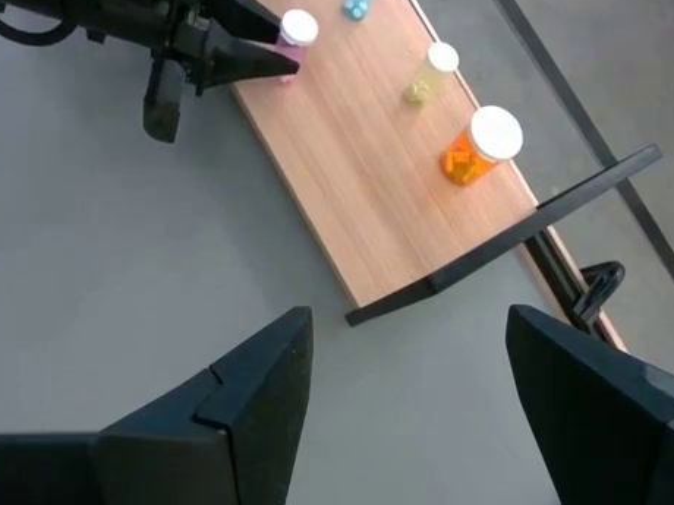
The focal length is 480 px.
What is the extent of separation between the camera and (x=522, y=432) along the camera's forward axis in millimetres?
416

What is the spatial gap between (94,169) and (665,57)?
210.1 cm

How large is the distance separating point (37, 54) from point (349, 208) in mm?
286

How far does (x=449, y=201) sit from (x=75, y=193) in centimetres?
30.1

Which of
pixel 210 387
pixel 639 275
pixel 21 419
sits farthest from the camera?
pixel 639 275

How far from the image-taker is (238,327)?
38.9 cm

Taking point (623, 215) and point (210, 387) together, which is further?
point (623, 215)

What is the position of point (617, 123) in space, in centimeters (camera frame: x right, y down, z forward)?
(98.9, -45.5, 159.5)

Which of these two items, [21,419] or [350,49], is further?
[350,49]

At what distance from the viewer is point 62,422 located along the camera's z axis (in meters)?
0.347

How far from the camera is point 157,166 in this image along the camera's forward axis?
0.405 meters

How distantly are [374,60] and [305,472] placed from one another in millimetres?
353

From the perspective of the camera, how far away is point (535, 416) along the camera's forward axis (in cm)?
9.0

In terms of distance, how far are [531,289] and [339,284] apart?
0.190m

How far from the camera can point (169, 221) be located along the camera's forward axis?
0.397 m

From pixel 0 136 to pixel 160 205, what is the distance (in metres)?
0.127

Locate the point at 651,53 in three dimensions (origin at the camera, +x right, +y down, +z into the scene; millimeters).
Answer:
(1205, -765, 1718)

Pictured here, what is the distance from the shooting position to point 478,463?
1.321ft

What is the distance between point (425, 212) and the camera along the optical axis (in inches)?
15.74

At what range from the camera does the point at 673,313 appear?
1.466 m

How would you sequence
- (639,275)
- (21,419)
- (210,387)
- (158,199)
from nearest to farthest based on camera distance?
(210,387)
(21,419)
(158,199)
(639,275)

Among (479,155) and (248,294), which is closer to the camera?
(479,155)

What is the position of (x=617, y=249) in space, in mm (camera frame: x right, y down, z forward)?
(913, -10, 1475)
